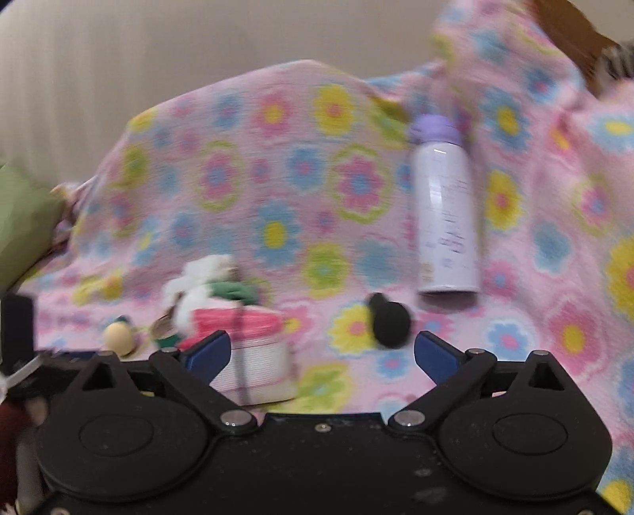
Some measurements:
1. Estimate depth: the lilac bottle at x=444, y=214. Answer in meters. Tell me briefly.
The distance between the lens and the lilac bottle at x=444, y=214 is 0.248 meters.
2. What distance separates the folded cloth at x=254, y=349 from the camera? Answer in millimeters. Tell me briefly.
The distance from the camera to the folded cloth at x=254, y=349 is 190 millimeters.
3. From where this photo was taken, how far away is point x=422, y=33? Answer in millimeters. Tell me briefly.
The z-distance from the camera to point x=422, y=33 is 281 millimeters.
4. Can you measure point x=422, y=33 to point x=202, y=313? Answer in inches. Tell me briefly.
Point x=202, y=313 lies at a distance from point x=422, y=33 of about 15.9 inches.
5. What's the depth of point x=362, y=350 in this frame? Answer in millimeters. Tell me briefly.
The z-distance from the camera to point x=362, y=350 is 237 millimeters.
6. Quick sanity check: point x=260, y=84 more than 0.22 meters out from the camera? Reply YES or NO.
YES.
